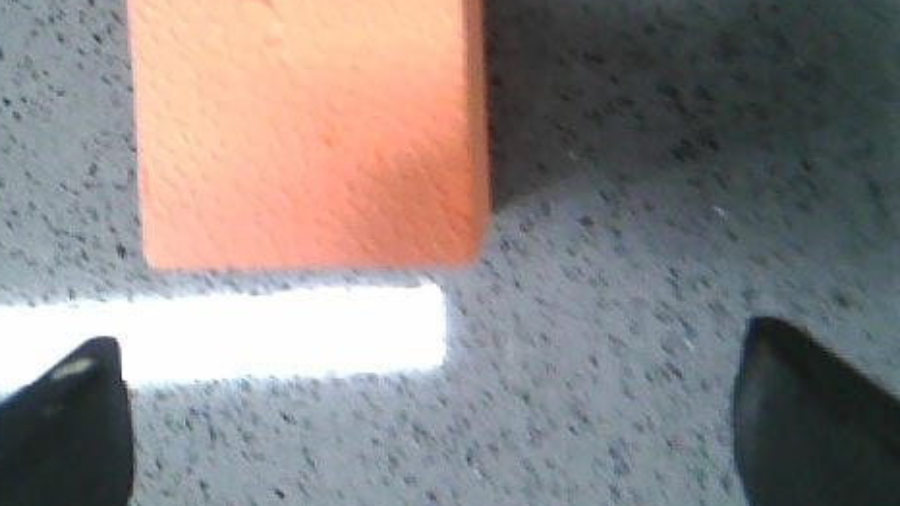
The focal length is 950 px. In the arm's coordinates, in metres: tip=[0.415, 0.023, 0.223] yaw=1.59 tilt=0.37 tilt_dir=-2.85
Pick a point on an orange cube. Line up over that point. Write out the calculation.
Orange cube: pixel (309, 56)
Going straight down, the gripper lands at: (499, 269)
Gap right in the image ≈ -0.029 m
Gap up in the image ≈ 0.048 m
Image right, in the arm's axes = (cos(yaw), sin(yaw)) = (cos(1.59), sin(1.59)) = (-0.019, 1.000)
Image up, in the arm's axes = (-sin(yaw), cos(yaw)) = (-1.000, -0.019)
Move = gap right × image right + gap up × image up = -0.029 × (-0.019, 1.000) + 0.048 × (-1.000, -0.019) = (-0.047, -0.030) m
Target = tip + move = (0.415, 0.023) + (-0.047, -0.030) = (0.368, -0.007) m
Distance to move = √((-0.047)² + (-0.030)²) = 0.056 m
Lined up before moving (within 0.02 m)? 0.056 ≥ 0.02, so no
